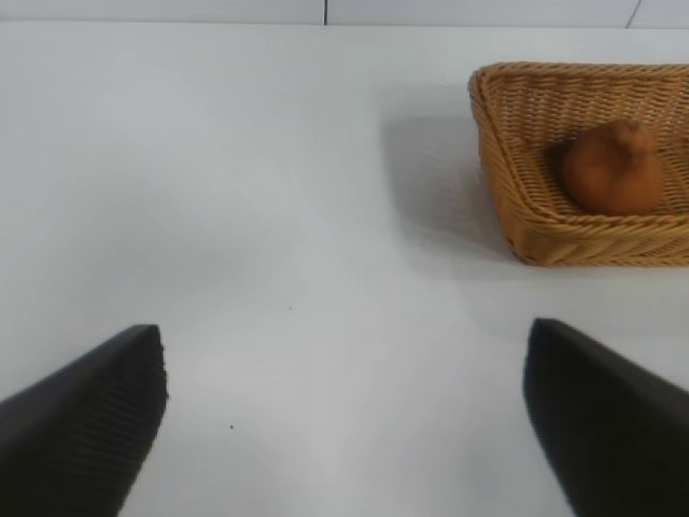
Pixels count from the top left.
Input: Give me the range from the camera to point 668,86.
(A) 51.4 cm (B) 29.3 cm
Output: A
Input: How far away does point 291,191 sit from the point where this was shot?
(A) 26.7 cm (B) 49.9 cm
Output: B
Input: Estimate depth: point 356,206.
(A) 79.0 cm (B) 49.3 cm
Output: B
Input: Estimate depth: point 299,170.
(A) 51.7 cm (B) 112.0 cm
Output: A
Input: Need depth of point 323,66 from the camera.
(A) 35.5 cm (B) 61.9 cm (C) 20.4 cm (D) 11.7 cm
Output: B
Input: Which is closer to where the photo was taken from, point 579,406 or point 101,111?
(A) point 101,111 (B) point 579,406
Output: B
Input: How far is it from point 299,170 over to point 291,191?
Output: 2.8 cm
